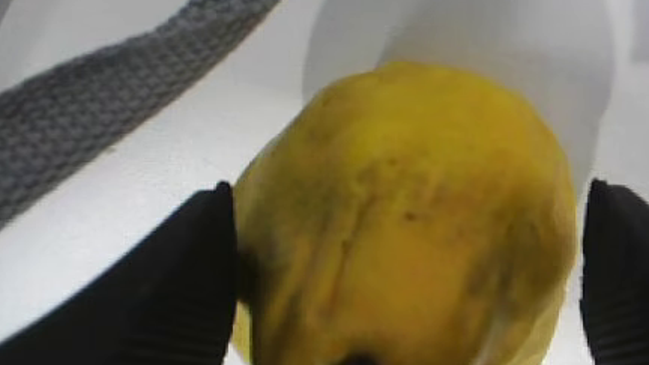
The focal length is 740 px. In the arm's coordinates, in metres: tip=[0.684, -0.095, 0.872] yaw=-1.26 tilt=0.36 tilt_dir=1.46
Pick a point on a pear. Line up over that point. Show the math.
Pear: at (409, 262)
Spot straight below the gripper: (404, 236)
Gap right in the picture ≈ 0.005 m
Gap up in the picture ≈ 0.005 m (measured parallel to the ground, though from here the point appears below the landing spot)
Picture right, in the arm's axes = (cos(yaw), sin(yaw)) = (cos(-1.26), sin(-1.26)) = (0.306, -0.952)
Picture up, in the arm's axes = (-sin(yaw), cos(yaw)) = (0.952, 0.306)
Move = gap right · picture right + gap up · picture up = 0.005 · (0.306, -0.952) + 0.005 · (0.952, 0.306) = (0.006, -0.003) m
Target = tip + move = (0.684, -0.095) + (0.006, -0.003) = (0.690, -0.098) m
Distance to move = √(0.006² + (-0.003)²) = 0.007 m
Already lined up (within 0.02 m)? 0.007 < 0.02, so yes
